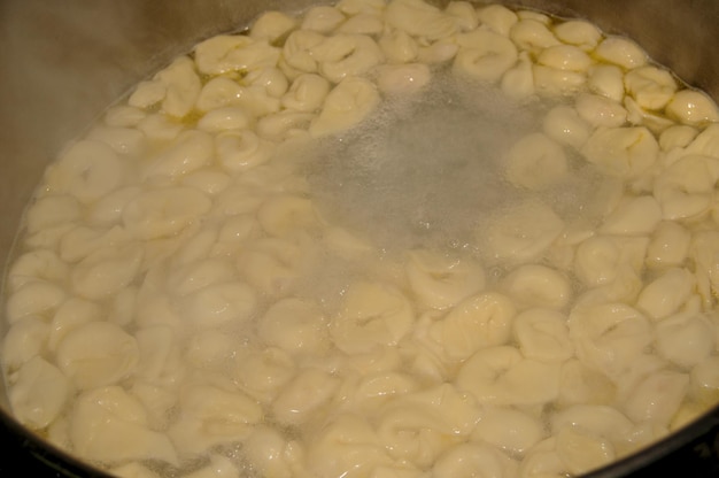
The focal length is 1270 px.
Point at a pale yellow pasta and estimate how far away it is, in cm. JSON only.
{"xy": [116, 428], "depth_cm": 40.0}
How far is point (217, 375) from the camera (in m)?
0.413
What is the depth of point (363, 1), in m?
0.531
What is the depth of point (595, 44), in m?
0.505
